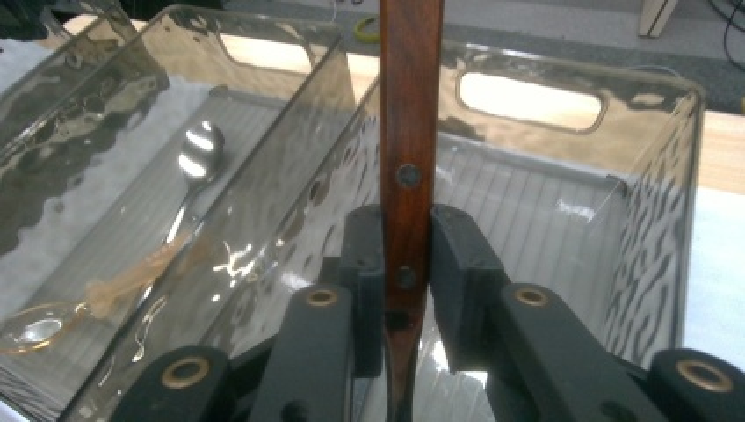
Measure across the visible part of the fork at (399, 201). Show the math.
Physical span ≈ 1.1 cm
Endpoints: (380, 201), (431, 201)
Span in pixels = 431 - 380 = 51 px
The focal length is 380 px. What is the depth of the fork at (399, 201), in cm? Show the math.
Depth = focal length * physical span / span in pixels = 380 * 1.1 / 51 = 8.2 cm
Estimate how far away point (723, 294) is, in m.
0.201
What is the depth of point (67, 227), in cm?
26.4
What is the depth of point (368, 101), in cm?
21.0
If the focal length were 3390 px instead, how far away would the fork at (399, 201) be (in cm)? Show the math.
Depth = focal length * physical span / span in pixels = 3390 * 1.1 / 51 = 73.1 cm
